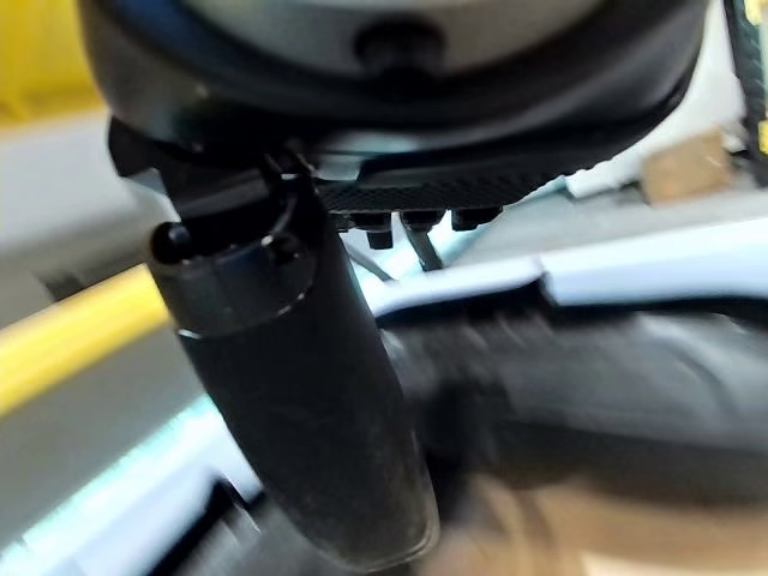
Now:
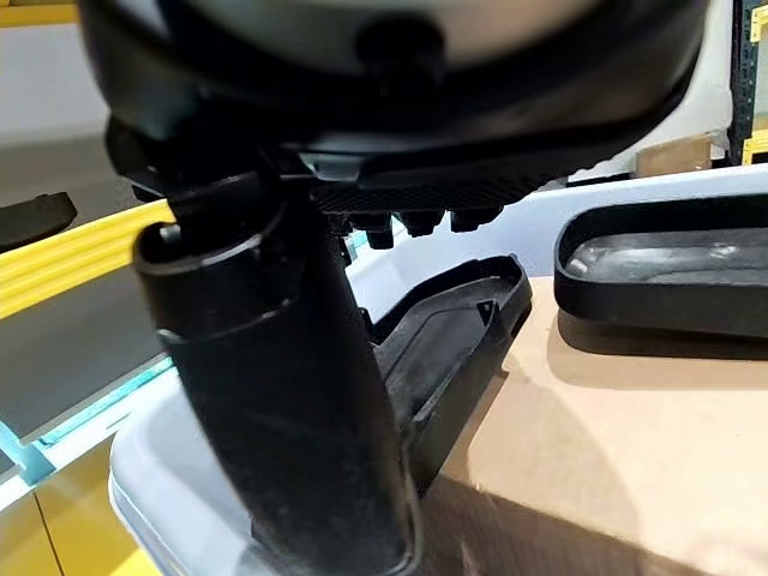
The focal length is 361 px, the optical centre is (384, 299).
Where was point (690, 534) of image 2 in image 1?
out of view
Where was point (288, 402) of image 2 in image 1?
on the gripper
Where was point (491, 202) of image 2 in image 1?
on the gripper
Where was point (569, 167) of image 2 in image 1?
on the gripper
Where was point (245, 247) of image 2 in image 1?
moved
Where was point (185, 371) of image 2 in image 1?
on the gripper
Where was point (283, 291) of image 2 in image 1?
on the gripper
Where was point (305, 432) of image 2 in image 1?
on the gripper
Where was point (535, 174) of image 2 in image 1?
on the gripper
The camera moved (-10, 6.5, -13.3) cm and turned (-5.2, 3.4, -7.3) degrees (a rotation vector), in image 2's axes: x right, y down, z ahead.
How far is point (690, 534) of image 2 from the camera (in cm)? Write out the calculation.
Match in image 1: out of view, so can't triangulate
Depth by eye ≈ 13.7 cm
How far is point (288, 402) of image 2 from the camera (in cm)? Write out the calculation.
Match in image 1: it moves with the camera, so can't triangulate
Depth by eye ≈ 7.6 cm
